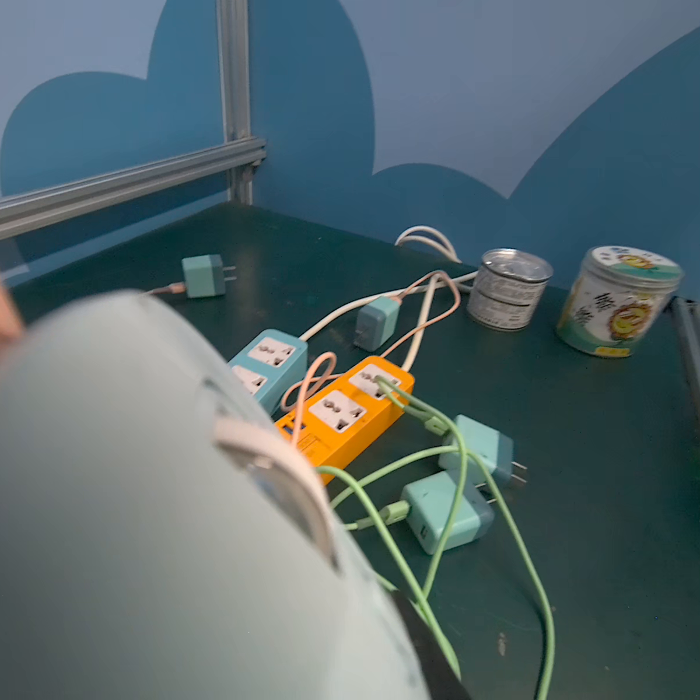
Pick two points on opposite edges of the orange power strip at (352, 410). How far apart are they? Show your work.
Real size ≈ 5.3 cm
Edges: (329, 384), (377, 437)
Apparent size = √((377 - 329)² + (437 - 384)²) = 72 px
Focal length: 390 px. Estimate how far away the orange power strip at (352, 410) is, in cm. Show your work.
Depth = focal length · real size / apparent size = 390 · 5.3 / 72 = 28.7 cm
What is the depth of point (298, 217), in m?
0.71
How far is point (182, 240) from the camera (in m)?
0.56
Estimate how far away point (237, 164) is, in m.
0.65
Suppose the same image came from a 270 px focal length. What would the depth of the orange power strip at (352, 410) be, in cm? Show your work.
Depth = focal length · real size / apparent size = 270 · 5.3 / 72 = 19.9 cm
